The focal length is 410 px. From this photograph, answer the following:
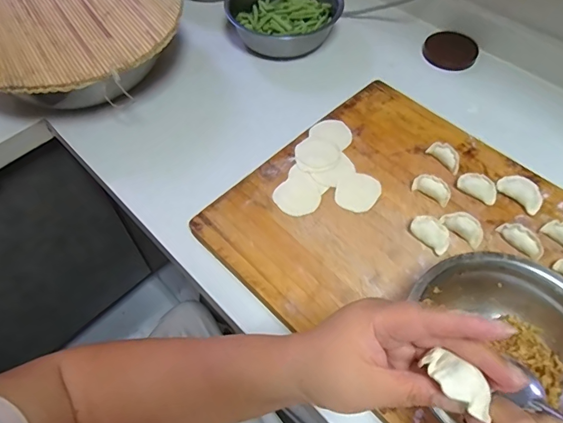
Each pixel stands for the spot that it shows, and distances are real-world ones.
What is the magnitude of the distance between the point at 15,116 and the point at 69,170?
12.7 centimetres

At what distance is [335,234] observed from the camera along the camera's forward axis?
0.480m

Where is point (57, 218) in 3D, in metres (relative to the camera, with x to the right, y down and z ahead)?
(-0.435, 0.013, 0.780)

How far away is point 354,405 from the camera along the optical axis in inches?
10.04

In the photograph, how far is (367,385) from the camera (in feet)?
0.826

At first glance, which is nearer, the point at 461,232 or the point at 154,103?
the point at 461,232

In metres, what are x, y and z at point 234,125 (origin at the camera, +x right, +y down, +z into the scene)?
(-0.075, -0.136, 0.648)

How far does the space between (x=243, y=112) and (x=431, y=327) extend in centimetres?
49.5

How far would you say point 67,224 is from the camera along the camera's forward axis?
2.680ft

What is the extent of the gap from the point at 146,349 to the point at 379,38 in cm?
59.7

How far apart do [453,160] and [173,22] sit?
41.4 cm

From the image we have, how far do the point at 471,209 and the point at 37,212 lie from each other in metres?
0.703

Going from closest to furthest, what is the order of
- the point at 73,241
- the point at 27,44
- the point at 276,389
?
the point at 276,389
the point at 27,44
the point at 73,241

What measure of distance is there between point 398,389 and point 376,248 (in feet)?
0.766

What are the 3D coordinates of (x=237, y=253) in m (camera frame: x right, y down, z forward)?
(-0.050, 0.047, 0.463)

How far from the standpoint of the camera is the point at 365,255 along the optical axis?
0.466m

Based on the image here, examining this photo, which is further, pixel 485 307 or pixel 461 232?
pixel 461 232

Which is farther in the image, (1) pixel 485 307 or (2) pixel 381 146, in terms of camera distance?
(2) pixel 381 146

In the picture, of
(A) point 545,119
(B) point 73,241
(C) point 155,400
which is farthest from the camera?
(B) point 73,241

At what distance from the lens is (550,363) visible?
1.298ft

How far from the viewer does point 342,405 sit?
0.846ft

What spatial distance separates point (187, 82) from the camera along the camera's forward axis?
2.057 feet

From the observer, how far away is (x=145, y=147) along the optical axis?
616 millimetres
